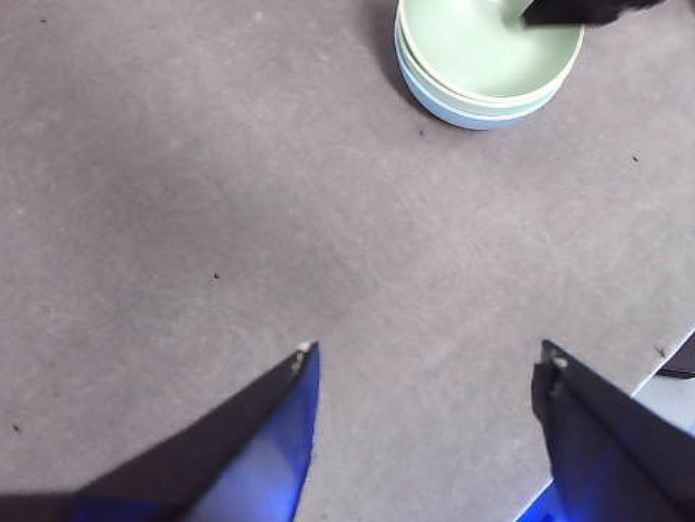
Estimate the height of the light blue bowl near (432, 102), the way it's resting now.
roughly 4.3cm
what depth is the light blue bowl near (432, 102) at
roughly 50.9cm
